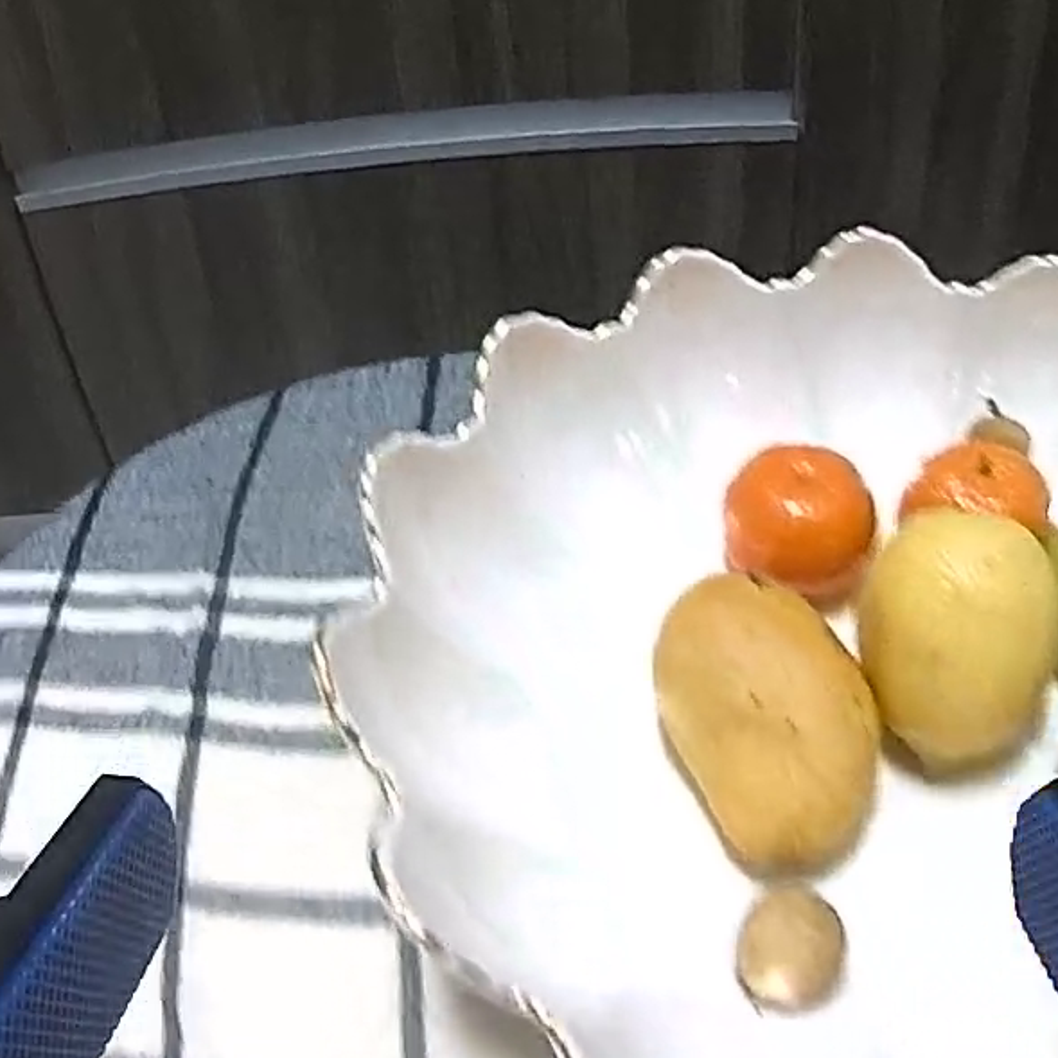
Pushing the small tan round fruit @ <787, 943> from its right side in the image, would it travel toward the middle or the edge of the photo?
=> the middle
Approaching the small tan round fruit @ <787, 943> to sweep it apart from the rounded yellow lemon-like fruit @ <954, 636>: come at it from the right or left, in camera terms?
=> right
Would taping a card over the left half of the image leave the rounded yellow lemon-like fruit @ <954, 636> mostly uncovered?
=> yes
